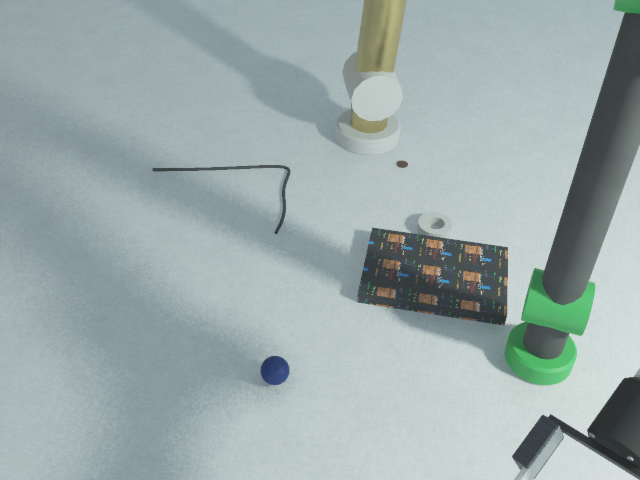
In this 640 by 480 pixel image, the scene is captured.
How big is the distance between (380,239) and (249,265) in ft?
0.711

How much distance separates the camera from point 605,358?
3.574 ft

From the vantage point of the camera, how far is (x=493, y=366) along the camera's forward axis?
1.073m

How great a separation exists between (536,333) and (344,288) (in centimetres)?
30.4

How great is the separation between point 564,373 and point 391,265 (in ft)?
1.000

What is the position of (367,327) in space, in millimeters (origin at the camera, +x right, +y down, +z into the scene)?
(70, 130, 1122)

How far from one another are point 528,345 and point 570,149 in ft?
1.890

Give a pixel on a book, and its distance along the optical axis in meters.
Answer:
(435, 276), 1.173 meters

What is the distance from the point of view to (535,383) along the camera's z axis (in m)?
1.047

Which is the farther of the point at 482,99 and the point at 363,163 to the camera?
the point at 482,99

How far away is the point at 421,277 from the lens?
3.841 ft

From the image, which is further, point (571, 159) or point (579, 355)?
point (571, 159)

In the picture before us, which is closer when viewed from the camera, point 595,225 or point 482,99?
point 595,225

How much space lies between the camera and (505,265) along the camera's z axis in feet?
3.922

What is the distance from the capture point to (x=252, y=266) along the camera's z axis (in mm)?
1212

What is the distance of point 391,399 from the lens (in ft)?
3.368

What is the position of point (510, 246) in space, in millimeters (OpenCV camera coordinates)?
(318, 11, 1263)

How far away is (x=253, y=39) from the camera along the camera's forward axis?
5.847 ft
